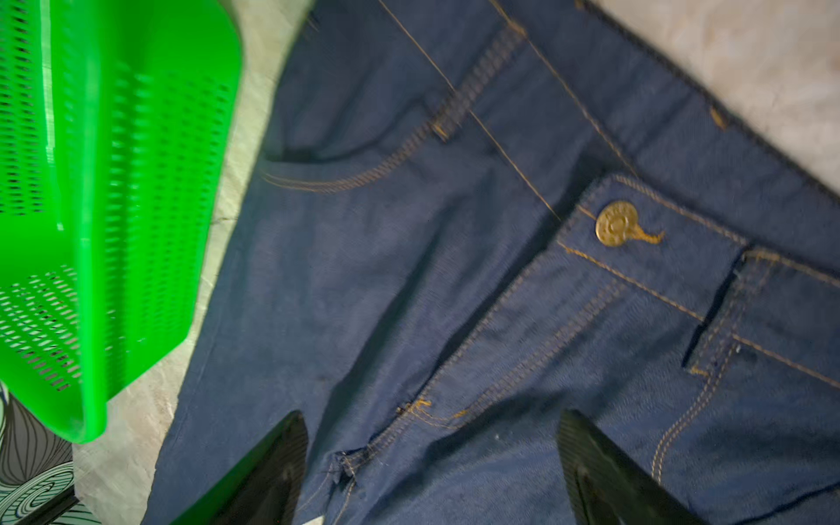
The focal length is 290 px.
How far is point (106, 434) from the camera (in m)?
0.470
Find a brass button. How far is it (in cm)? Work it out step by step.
Location: (615, 223)
Endpoints: (627, 202), (630, 239)
Size in pixels = sqrt((630 - 627)^2 + (239 - 202)^2) = 37 px
Physical size: about 1.8 cm
Depth = focal length * physical size / size in pixels = 290 * 1.8 / 37 = 14.1 cm
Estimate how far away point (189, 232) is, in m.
0.231
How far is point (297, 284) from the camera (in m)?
0.240
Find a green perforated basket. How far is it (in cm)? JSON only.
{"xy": [90, 204], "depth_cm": 14.5}
